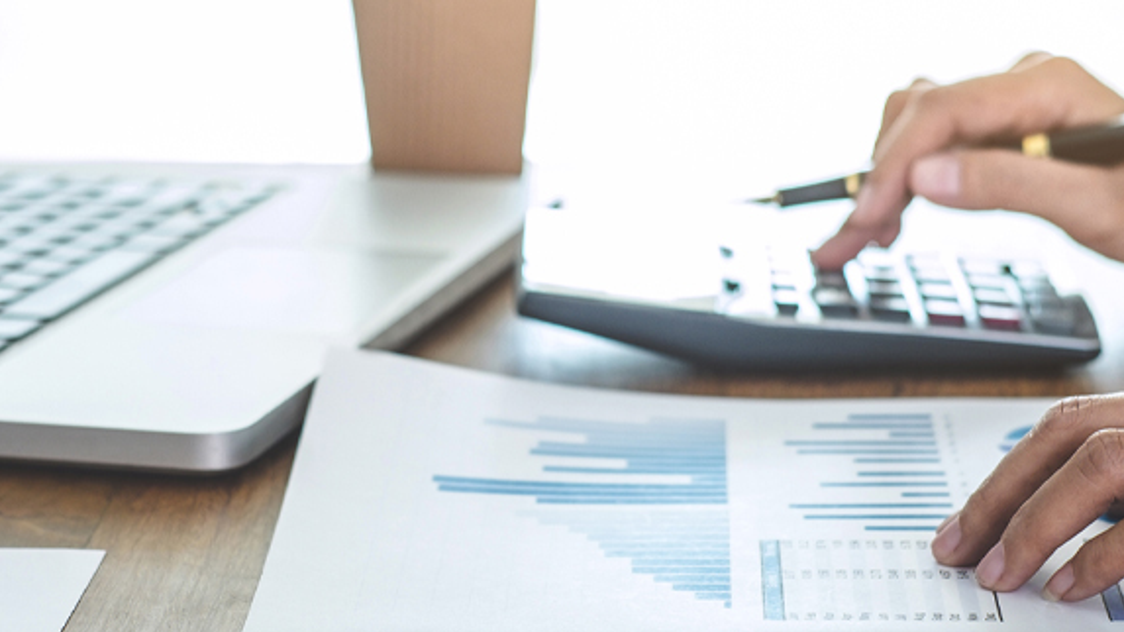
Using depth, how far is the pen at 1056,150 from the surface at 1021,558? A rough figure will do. 20 centimetres
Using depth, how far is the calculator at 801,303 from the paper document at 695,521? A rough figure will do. 11 centimetres
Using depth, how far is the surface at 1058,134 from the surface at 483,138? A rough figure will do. 20 centimetres
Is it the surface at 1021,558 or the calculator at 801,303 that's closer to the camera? The surface at 1021,558
